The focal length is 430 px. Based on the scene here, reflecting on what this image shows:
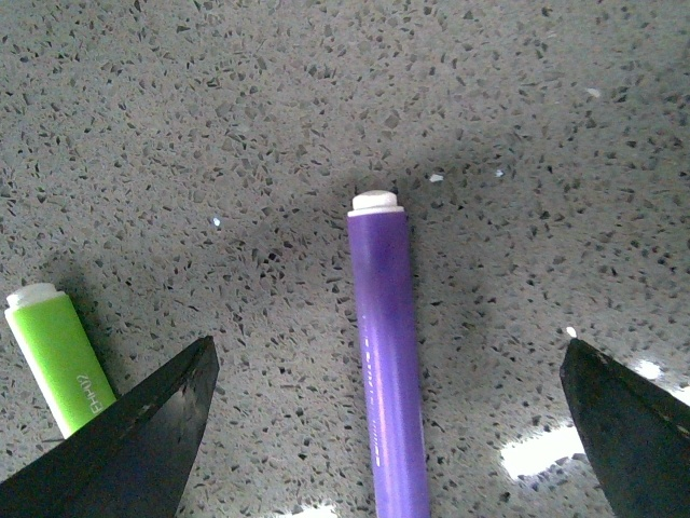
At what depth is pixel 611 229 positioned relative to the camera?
119 mm

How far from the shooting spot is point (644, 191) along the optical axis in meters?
0.117

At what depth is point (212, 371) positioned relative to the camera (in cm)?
10.6

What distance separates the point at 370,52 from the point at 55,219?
108mm

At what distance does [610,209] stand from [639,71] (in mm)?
38

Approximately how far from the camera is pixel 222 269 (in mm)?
129

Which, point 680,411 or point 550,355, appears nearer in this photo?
point 680,411

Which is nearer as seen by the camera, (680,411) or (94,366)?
(680,411)

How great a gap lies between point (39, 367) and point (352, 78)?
0.122 meters

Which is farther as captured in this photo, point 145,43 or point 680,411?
point 145,43

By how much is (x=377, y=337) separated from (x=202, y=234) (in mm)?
60

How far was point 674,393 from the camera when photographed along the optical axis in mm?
121

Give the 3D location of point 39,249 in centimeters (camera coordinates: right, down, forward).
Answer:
(-9.6, -0.5, 13.4)

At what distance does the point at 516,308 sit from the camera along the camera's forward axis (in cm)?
12.3

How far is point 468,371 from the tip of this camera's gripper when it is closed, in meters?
0.037

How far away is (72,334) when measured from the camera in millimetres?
127

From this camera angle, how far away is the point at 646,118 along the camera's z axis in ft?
0.380

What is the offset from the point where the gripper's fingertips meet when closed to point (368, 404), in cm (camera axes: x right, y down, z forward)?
(-0.2, 1.9, 2.2)

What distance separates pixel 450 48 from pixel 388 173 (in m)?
0.038

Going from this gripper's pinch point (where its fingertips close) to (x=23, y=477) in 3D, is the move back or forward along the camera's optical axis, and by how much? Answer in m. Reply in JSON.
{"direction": "back", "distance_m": 0.043}

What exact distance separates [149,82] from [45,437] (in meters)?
0.117

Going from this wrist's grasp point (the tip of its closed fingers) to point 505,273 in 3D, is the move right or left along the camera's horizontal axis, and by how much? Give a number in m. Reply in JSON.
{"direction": "right", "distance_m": 0.037}

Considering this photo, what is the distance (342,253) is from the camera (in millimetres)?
126

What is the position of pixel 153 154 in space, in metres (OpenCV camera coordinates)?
(-0.058, -0.033, 0.129)

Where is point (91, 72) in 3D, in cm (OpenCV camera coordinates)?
(-7.7, -5.8, 12.9)
